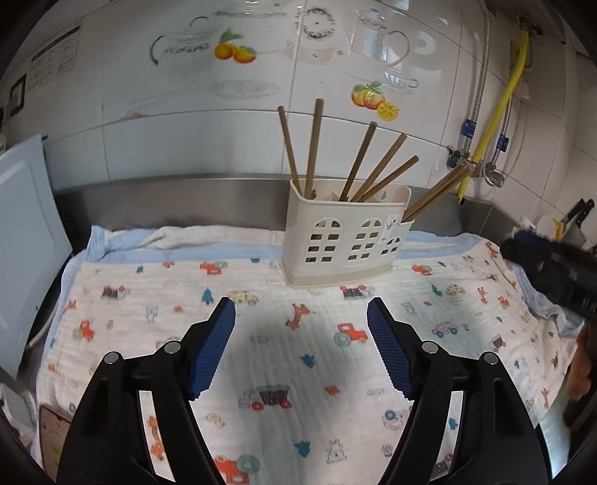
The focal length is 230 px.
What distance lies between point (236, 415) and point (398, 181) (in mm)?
484

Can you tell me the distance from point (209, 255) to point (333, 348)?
0.238 metres

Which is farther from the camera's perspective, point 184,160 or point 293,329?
point 184,160

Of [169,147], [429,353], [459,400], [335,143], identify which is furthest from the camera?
[335,143]

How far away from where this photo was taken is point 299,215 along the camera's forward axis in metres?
0.264

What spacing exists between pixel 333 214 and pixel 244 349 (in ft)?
0.621

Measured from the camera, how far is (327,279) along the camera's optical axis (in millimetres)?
336

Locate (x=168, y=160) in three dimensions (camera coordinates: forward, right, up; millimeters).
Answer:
(323, -223, 136)

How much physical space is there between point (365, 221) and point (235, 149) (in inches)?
9.18

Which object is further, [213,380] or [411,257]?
[411,257]

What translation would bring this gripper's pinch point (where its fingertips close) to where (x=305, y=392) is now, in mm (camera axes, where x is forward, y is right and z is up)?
(77, 5, -127)

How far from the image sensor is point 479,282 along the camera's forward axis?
383 millimetres

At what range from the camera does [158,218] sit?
35.0 centimetres

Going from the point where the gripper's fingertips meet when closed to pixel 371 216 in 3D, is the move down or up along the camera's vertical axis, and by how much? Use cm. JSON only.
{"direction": "up", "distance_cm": 6.7}

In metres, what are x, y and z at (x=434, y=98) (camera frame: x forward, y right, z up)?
(0.336, 0.266, 0.286)

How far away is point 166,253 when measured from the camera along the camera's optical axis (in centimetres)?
34.2

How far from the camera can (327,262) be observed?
12.42 inches

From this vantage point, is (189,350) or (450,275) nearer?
(189,350)

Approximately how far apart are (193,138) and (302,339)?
1.107 feet

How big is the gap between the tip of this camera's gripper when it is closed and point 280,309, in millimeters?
177

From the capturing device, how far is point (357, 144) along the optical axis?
1.244 ft

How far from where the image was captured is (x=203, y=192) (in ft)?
1.137

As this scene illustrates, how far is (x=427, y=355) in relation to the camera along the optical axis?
6.7 centimetres

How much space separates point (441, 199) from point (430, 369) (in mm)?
518

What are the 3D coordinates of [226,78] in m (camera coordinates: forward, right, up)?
(0.269, -0.112, 0.244)

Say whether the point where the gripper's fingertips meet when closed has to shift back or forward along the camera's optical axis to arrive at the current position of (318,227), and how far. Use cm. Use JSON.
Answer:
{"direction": "forward", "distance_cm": 14.3}

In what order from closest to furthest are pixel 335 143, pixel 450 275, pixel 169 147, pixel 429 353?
pixel 429 353 < pixel 169 147 < pixel 335 143 < pixel 450 275
